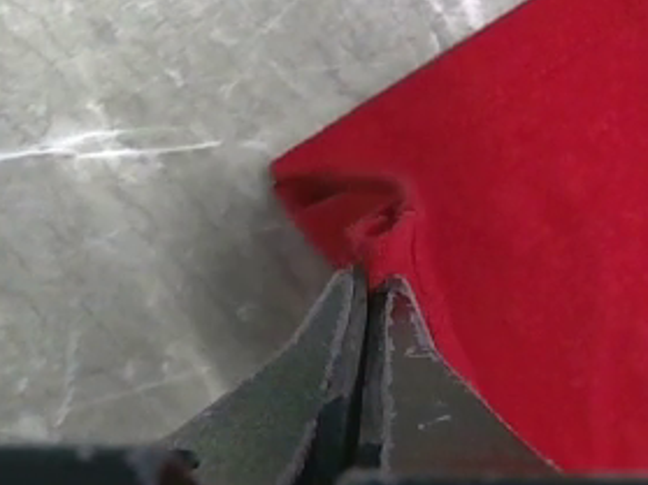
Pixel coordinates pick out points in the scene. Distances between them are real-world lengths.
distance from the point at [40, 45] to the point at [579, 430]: 21.0 centimetres
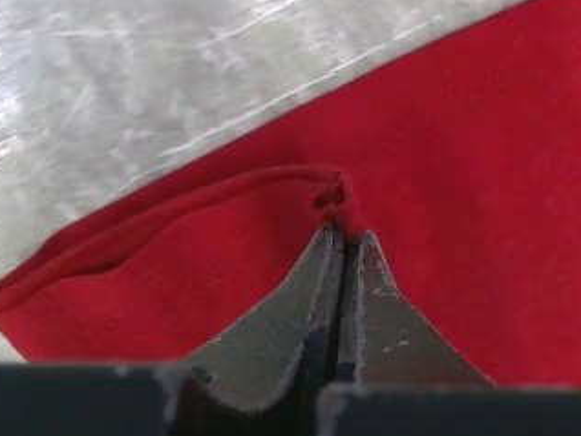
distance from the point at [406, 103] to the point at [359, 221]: 3.8 centimetres
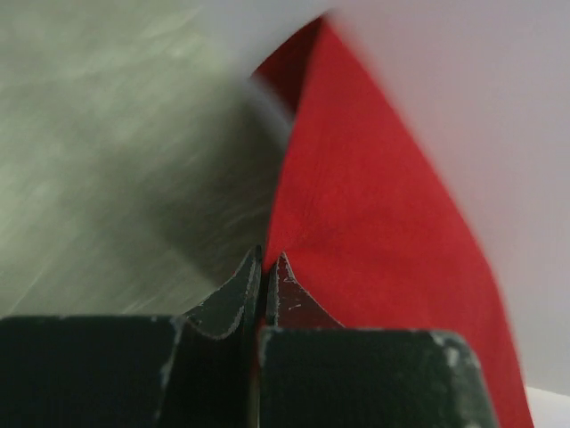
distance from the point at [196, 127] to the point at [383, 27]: 23.8 centimetres
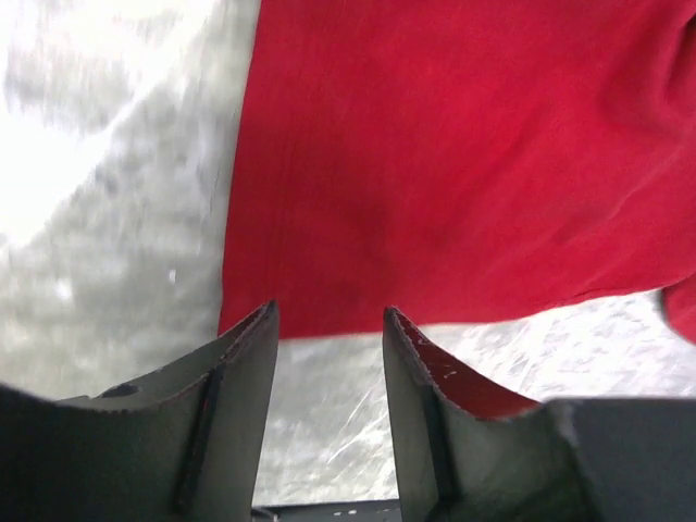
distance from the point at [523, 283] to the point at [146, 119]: 20.3 centimetres
